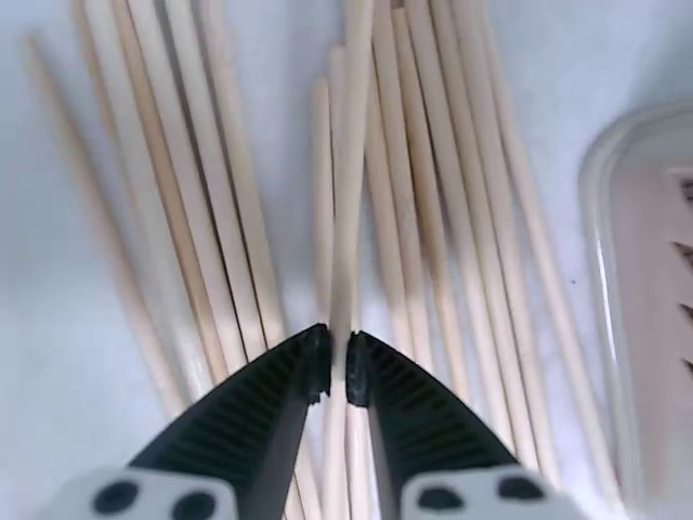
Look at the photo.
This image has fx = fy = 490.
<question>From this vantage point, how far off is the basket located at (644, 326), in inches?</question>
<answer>6.0 in</answer>
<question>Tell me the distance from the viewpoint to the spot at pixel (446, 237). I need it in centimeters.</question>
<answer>14.6 cm</answer>
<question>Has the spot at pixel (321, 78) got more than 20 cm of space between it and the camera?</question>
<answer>no</answer>
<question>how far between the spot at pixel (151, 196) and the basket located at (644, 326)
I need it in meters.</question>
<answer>0.150 m</answer>
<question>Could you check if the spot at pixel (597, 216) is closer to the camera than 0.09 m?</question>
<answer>no</answer>
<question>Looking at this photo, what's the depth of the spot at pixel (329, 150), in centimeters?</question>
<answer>13.1 cm</answer>
